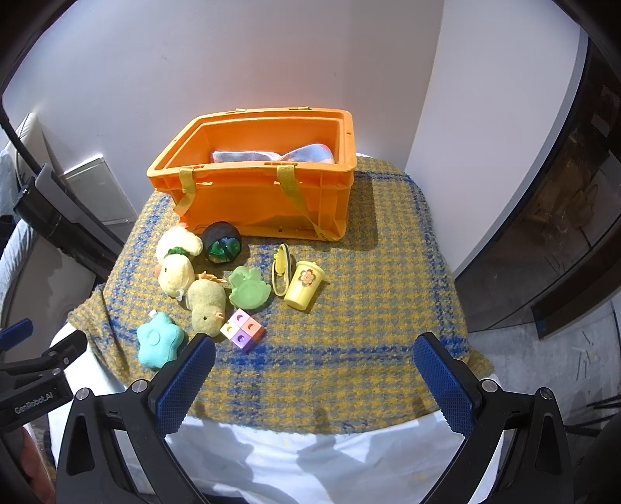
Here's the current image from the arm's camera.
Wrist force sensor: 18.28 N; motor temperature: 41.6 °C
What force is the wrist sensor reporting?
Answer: The wrist force sensor is reading 18.28 N.
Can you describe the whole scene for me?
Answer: A table is covered with a yellow, grey and blue checked cloth, with a white cloth underneath. Towards the back is an open plastic container with straps, and a group of small toys and colourful items sits in front of it. Two robot arms with dark blue pads reach in from the bottom of the view.
From where this photo was taken, how far away is the surface at [381, 385]? Round it.
Answer: 24 centimeters
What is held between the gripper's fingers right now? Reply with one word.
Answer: Nothing
If I'm looking through this camera, how far away is the surface at [188, 444]? Round it.
Answer: 19 centimeters
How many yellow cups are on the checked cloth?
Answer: Just one
